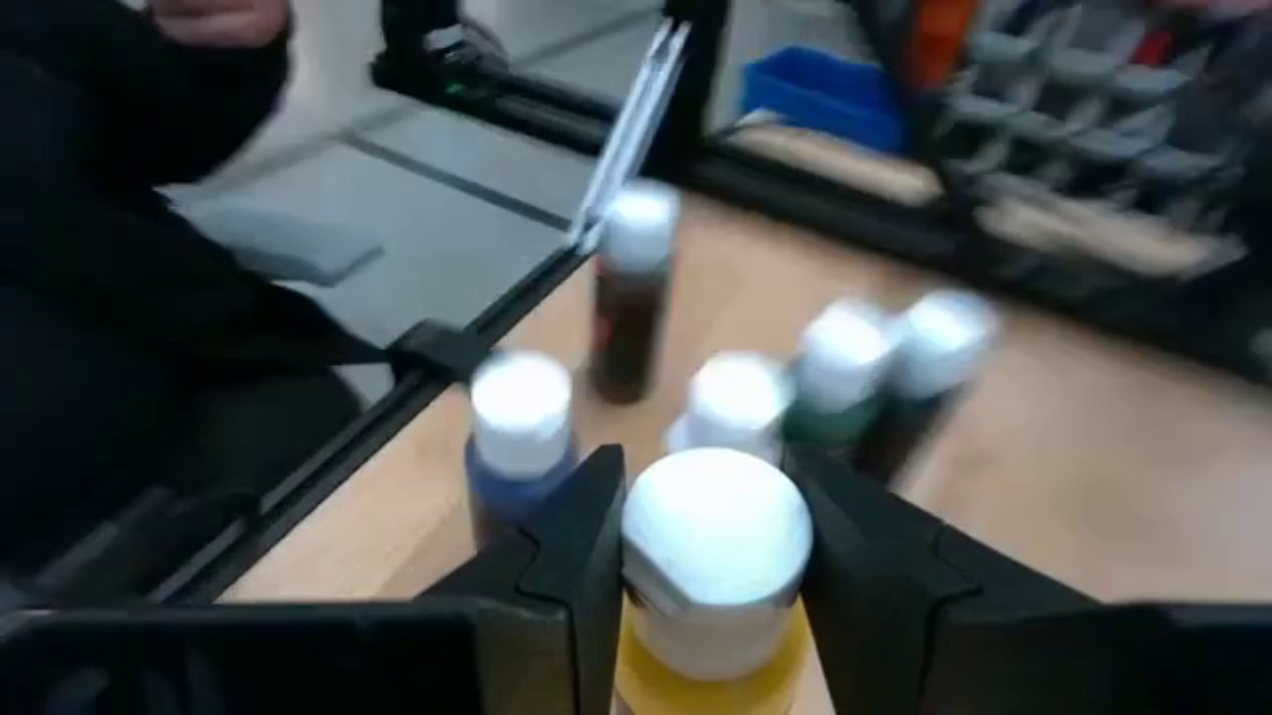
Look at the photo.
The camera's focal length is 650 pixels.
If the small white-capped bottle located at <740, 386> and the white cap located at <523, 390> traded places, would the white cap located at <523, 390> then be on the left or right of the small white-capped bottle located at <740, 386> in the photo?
right
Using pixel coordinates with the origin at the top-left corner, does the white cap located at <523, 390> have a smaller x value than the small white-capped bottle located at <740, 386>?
yes
